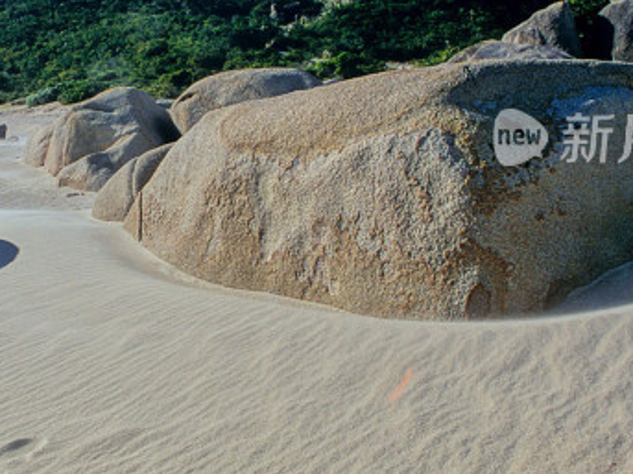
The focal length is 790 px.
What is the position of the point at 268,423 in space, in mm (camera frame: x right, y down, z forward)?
(-220, 785, 3512)

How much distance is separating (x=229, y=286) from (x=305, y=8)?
40778 mm

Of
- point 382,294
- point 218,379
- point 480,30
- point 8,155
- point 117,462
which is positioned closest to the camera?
point 117,462

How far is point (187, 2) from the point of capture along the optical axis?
50.9 m

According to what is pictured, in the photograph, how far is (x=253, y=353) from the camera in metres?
4.17

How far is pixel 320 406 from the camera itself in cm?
362

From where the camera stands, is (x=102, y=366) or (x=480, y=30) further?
(x=480, y=30)

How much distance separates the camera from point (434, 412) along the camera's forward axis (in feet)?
11.6

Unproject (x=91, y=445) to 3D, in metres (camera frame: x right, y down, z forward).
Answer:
(-0.96, 0.88, 3.36)

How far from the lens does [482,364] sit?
151 inches

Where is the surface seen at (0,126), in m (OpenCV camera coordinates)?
(-8.73, -3.02, 20.67)

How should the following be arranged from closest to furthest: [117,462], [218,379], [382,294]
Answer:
1. [117,462]
2. [218,379]
3. [382,294]

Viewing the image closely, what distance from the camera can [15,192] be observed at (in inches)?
445

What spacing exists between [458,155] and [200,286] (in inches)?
79.6

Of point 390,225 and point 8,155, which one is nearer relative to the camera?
point 390,225

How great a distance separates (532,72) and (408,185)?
111 centimetres

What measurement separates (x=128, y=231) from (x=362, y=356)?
13.1ft

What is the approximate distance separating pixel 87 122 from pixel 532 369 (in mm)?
9967

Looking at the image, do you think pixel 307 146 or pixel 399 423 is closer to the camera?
pixel 399 423

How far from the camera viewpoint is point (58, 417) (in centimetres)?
362

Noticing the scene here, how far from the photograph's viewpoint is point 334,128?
16.8 feet

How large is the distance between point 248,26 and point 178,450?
133ft

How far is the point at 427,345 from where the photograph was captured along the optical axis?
405cm
